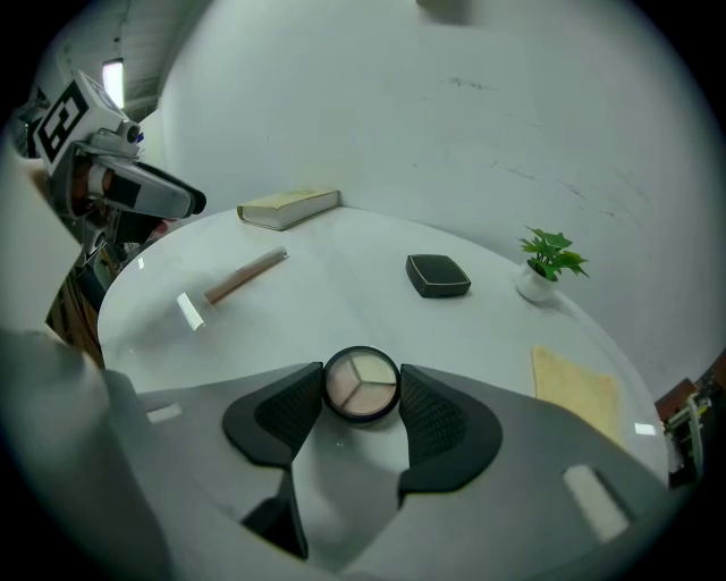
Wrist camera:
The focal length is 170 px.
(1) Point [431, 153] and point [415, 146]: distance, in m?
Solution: 0.037 metres
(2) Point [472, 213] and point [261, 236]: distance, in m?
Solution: 0.437 metres
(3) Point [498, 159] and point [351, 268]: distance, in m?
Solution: 0.353 metres
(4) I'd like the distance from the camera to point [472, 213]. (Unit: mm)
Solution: 318 millimetres
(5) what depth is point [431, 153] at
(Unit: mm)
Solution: 291 millimetres
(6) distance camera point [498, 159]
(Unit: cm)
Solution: 23.3 centimetres
